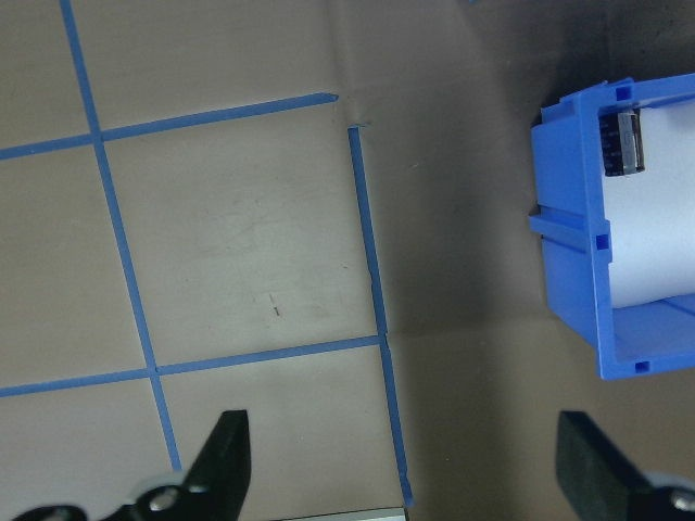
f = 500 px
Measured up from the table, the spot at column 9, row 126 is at 0 mm.
